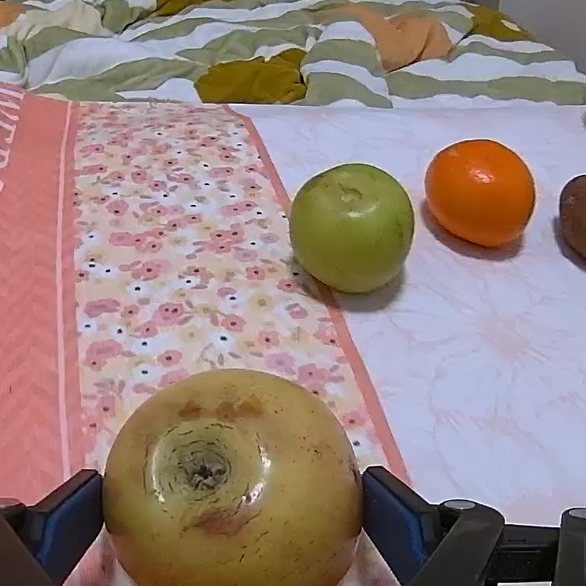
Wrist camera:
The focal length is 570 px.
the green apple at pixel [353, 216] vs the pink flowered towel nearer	green apple
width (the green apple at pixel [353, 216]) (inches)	2.0
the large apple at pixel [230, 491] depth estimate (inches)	4.8
